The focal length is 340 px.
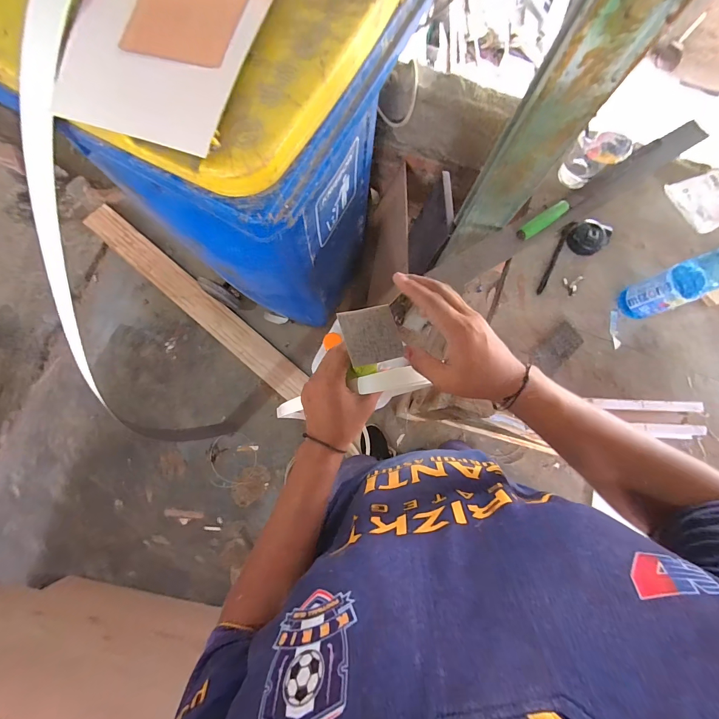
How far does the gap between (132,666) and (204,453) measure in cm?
69.0

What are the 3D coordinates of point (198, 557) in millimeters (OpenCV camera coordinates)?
(-616, 759, 1293)

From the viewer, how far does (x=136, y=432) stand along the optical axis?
1.325m

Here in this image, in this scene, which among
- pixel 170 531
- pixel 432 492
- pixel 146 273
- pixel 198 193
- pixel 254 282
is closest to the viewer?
pixel 432 492

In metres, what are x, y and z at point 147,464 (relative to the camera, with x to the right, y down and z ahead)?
(-0.837, 0.415, 1.333)

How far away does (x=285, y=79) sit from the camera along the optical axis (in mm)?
450

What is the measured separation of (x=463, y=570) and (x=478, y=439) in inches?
48.35

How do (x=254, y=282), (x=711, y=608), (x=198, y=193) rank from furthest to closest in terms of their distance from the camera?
(x=254, y=282) → (x=198, y=193) → (x=711, y=608)

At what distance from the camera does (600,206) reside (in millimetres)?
650

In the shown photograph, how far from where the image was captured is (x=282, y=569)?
0.342 meters

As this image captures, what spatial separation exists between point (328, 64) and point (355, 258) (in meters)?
0.842

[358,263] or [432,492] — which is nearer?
[432,492]

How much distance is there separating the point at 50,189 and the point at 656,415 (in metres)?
1.046

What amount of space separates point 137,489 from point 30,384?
2.139ft

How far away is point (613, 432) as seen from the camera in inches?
12.28

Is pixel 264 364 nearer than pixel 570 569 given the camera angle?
No

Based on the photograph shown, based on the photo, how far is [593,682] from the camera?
139 millimetres

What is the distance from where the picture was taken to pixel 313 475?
0.374 meters

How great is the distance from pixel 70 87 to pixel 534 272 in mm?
736

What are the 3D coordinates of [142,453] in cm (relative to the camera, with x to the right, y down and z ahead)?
(-85.8, 37.0, 133.2)

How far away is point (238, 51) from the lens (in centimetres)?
42.7

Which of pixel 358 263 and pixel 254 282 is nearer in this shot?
pixel 254 282

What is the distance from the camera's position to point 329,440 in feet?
1.247
